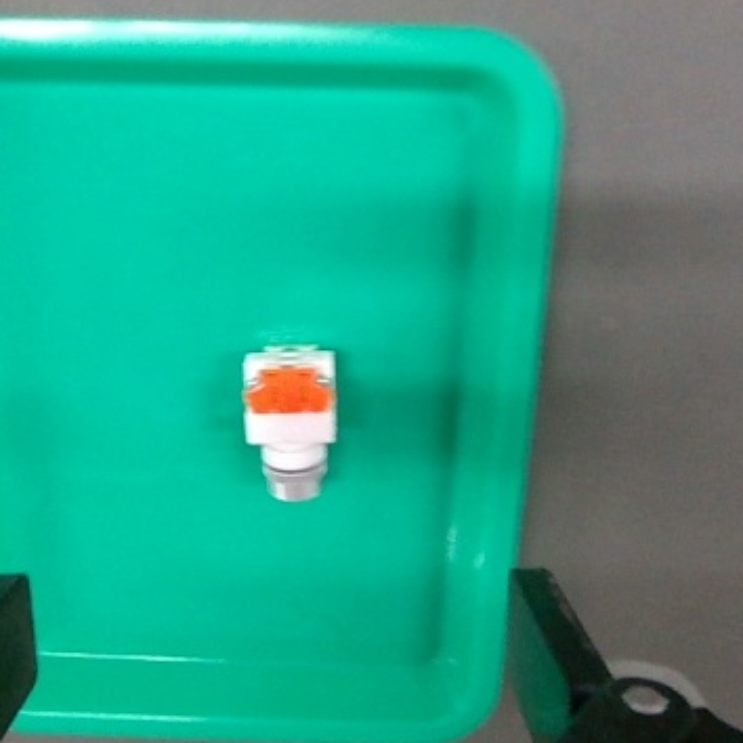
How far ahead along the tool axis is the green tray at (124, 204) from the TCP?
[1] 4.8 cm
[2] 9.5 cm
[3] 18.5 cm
3
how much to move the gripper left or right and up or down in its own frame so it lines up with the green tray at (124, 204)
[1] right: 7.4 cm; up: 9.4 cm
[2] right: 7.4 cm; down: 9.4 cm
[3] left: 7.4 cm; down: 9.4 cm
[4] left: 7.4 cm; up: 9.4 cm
4
